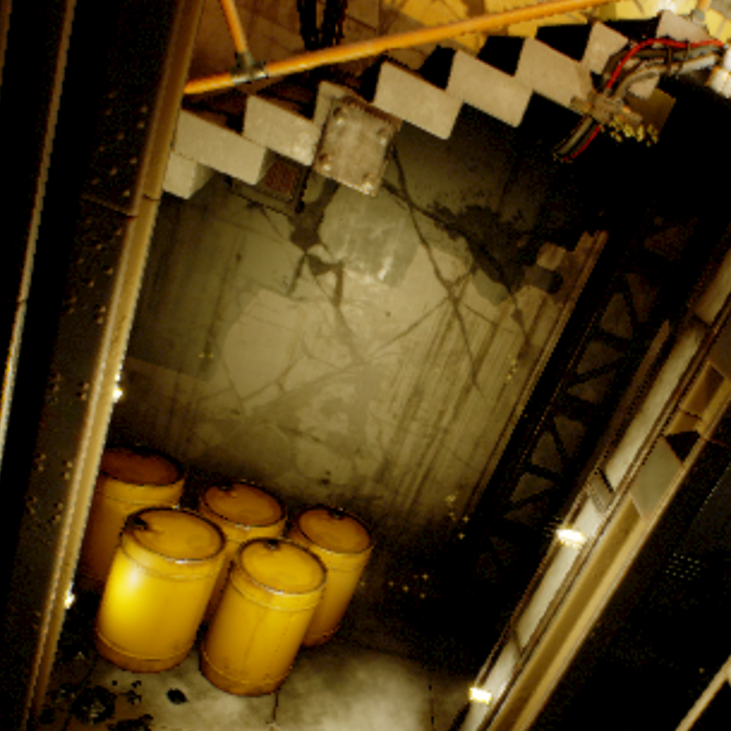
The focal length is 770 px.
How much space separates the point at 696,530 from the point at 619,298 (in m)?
3.33

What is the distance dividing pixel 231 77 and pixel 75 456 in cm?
238

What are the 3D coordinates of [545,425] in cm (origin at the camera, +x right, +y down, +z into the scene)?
(176, 59, 731)

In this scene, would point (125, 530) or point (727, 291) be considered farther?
point (125, 530)

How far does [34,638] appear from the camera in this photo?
195 inches

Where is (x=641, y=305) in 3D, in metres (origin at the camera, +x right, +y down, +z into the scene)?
(2.54, -0.54, 6.90)

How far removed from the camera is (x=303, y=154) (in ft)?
17.0

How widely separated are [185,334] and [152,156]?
11.5 feet

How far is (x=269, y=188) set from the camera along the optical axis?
7.01 m

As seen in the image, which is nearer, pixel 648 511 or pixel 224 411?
pixel 648 511

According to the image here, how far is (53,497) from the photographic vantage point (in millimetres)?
4578

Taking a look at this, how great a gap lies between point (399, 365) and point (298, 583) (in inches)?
95.7

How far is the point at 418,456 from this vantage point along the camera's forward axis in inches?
319

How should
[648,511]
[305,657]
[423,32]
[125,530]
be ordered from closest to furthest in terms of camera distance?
1. [648,511]
2. [423,32]
3. [125,530]
4. [305,657]

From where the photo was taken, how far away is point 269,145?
16.9ft

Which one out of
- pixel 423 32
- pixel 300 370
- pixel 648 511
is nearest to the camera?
pixel 648 511

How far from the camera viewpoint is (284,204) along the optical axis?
23.1 ft

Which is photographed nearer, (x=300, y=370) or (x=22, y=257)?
(x=22, y=257)

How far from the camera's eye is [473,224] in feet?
23.8

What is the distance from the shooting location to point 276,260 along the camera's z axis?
7433 mm

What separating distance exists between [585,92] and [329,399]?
13.0ft

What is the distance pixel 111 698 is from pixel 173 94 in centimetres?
454

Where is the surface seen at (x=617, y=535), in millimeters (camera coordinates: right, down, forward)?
(1765, 1191, 5065)
